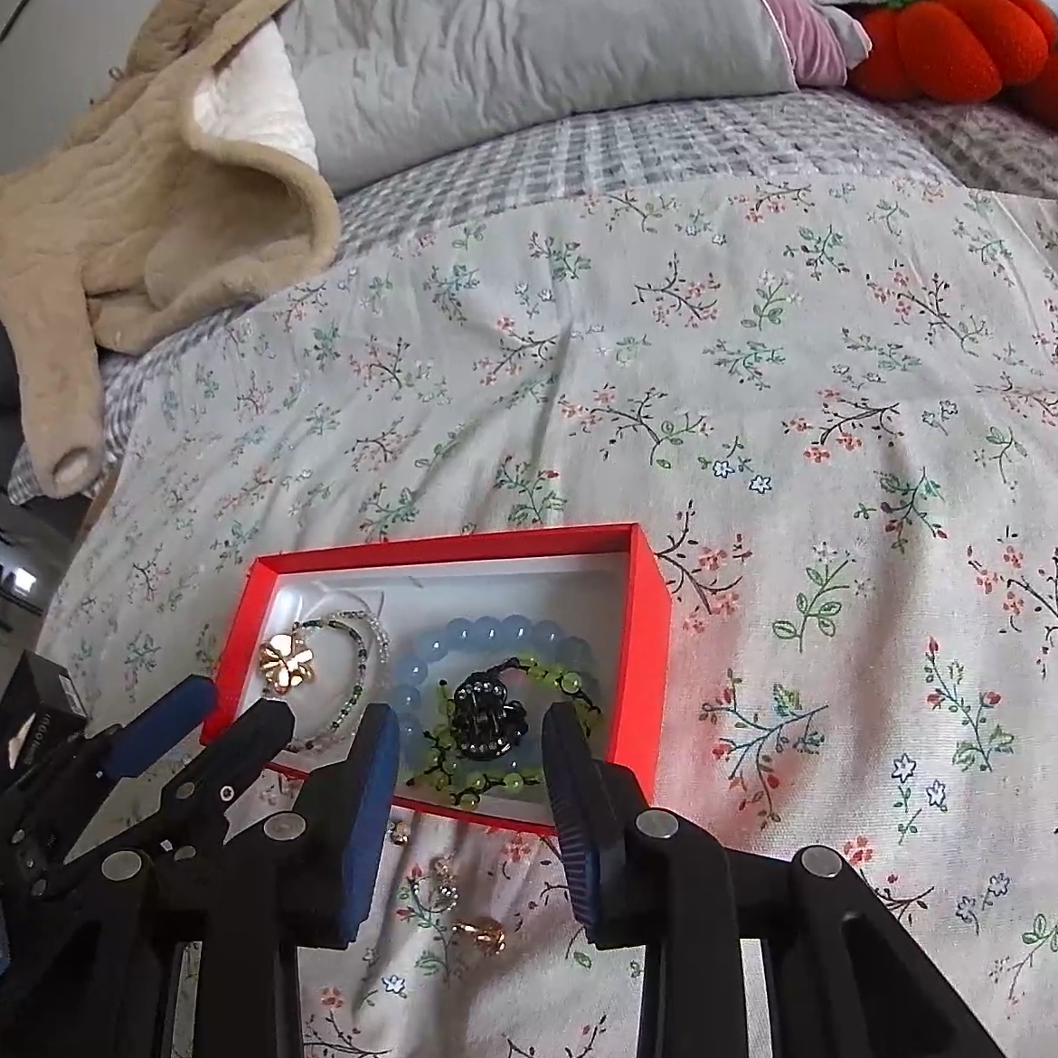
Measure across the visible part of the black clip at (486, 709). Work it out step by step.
Physical size ≈ 2.7 cm
Edge pixels: (482, 671), (493, 760)
Size in pixels = √((493 − 482)² + (760 − 671)²) = 90 px
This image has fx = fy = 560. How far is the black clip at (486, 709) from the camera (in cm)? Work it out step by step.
Depth = focal length × physical size ÷ size in pixels = 560 × 2.7 ÷ 90 = 16.8 cm
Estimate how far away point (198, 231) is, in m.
0.641
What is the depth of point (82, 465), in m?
0.703
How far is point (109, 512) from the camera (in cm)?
54.2
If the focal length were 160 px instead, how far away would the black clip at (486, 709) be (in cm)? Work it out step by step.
Depth = focal length × physical size ÷ size in pixels = 160 × 2.7 ÷ 90 = 4.8 cm
